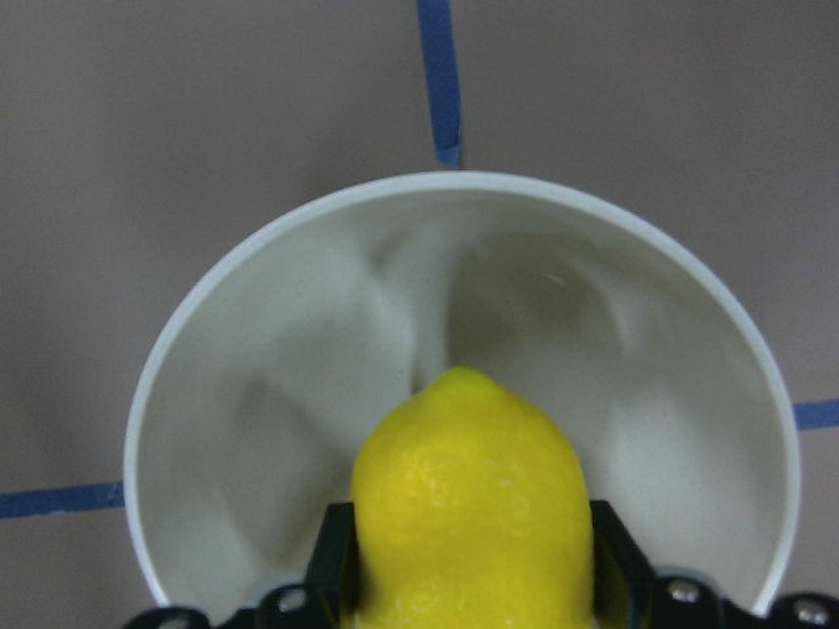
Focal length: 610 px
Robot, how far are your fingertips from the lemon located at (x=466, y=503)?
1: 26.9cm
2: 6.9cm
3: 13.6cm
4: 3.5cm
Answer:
4
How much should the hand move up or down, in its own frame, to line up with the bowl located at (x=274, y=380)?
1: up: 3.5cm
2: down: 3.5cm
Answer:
1
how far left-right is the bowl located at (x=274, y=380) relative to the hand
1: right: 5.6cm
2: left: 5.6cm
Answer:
2
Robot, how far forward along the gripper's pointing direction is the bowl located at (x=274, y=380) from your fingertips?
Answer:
2.8cm.
